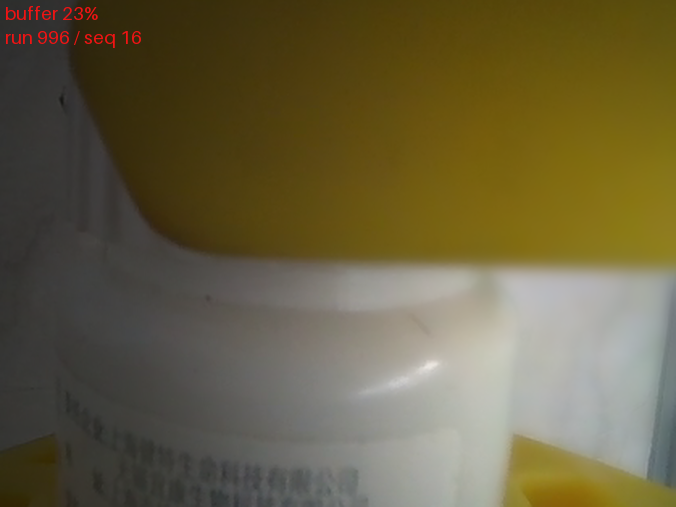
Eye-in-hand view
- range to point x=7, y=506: 65 mm
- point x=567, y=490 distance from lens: 70 mm
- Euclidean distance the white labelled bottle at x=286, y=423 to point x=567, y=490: 37 mm
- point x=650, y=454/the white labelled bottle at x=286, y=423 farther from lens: point x=650, y=454
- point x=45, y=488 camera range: 66 mm
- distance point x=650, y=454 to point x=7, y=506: 427 mm
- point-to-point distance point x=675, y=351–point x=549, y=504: 452 mm
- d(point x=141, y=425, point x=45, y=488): 26 mm
